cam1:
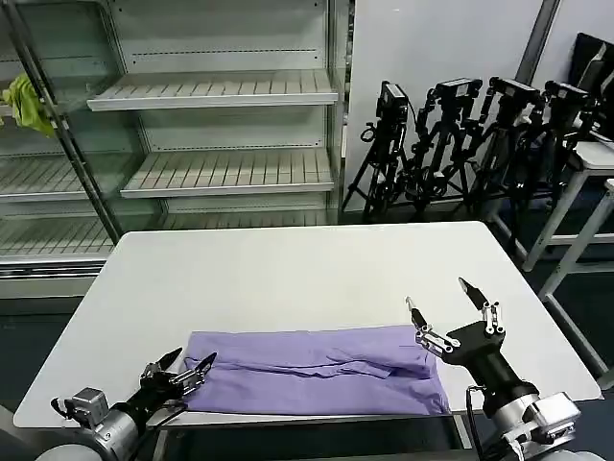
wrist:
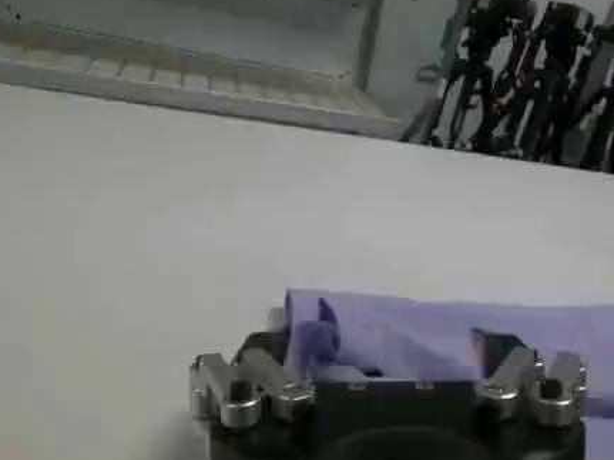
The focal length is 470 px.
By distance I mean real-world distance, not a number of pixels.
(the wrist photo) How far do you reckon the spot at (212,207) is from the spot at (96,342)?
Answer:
Close to 0.172 metres.
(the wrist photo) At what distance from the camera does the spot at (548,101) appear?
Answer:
The depth is 1.290 metres.
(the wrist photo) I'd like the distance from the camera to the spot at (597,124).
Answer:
It's roughly 1.430 metres from the lens.
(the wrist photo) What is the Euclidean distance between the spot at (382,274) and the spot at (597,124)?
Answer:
I'd say 1.447 metres.
